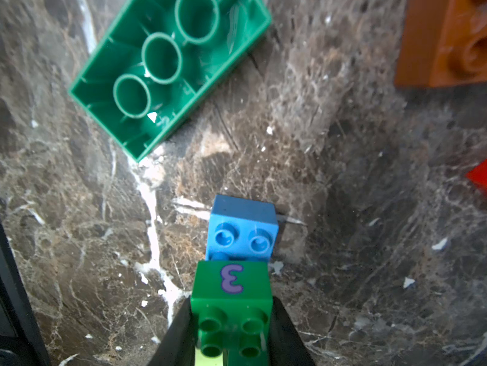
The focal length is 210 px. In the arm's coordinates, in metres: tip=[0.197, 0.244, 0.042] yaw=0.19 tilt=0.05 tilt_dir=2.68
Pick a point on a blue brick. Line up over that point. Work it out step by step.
Blue brick: at (242, 228)
Going straight down, the gripper lands at: (230, 305)
Gap right in the picture ≈ 0.004 m
Gap up in the picture ≈ 0.032 m
Picture right, in the arm's axes = (cos(yaw), sin(yaw)) = (cos(0.19), sin(0.19)) = (0.982, 0.189)
Picture up, in the arm's axes = (-sin(yaw), cos(yaw)) = (-0.189, 0.982)
Move = gap right · picture right + gap up · picture up = 0.004 · (0.982, 0.189) + 0.032 · (-0.189, 0.982) = (-0.002, 0.032) m
Goal = tip + move = (0.197, 0.244) + (-0.002, 0.032) = (0.195, 0.276) m
Length of the move = √((-0.002)² + 0.032²) = 0.032 m
Lined up before moving (within 0.02 m)? 0.032 ≥ 0.02, so no
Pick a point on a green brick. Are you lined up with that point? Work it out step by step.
Green brick: at (232, 285)
Going straight down, the gripper lands at: (230, 305)
Gap right in the picture ≈ 0.001 m
Gap up in the picture ≈ 0.019 m
Picture right, in the arm's axes = (cos(yaw), sin(yaw)) = (cos(0.19), sin(0.19)) = (0.982, 0.189)
Picture up, in the arm's axes = (-sin(yaw), cos(yaw)) = (-0.189, 0.982)
Move = gap right · picture right + gap up · picture up = 0.001 · (0.982, 0.189) + 0.019 · (-0.189, 0.982) = (-0.003, 0.019) m
Goal = tip + move = (0.197, 0.244) + (-0.003, 0.019) = (0.194, 0.263) m
Length of the move = √((-0.003)² + 0.019²) = 0.019 m
Lined up (within 0.02 m)? 0.019 < 0.02, so yes
